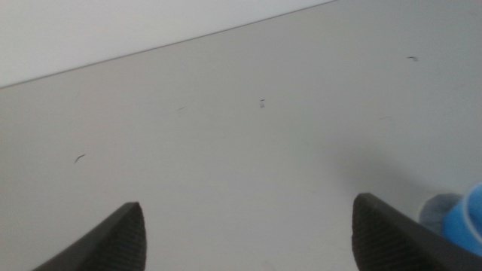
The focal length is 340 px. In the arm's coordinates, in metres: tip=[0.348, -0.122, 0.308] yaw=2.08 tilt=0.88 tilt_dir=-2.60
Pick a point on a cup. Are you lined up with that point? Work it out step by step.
Cup: pixel (468, 224)
Where the gripper would land if lowered straight down: below the image
Offset right in the image ≈ 0.197 m
Offset up in the image ≈ 0.041 m
Image right, in the arm's axes = (cos(yaw), sin(yaw)) = (cos(2.08), sin(2.08)) = (-0.487, 0.873)
Image up, in the arm's axes = (-sin(yaw), cos(yaw)) = (-0.873, -0.487)
Move = offset right · image right + offset up · image up = 0.197 · (-0.487, 0.873) + 0.041 · (-0.873, -0.487) = (-0.132, 0.152) m
New position = tip + move = (0.348, -0.122) + (-0.132, 0.152) = (0.216, 0.030) m
Distance to move = √((-0.132)² + 0.152²) = 0.201 m
Lined up (within 0.02 m)? 0.201 ≥ 0.02, so no
